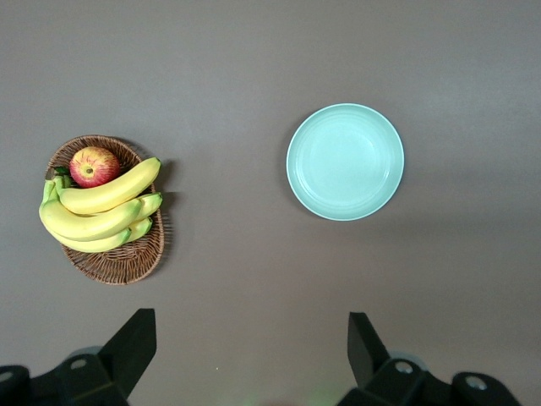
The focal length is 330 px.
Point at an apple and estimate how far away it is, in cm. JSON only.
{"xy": [95, 165], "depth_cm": 53.5}
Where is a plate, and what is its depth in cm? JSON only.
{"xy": [344, 164], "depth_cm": 57.7}
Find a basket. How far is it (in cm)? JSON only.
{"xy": [122, 266], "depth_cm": 63.2}
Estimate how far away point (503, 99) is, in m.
0.544
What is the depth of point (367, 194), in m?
0.581
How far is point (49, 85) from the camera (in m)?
0.584
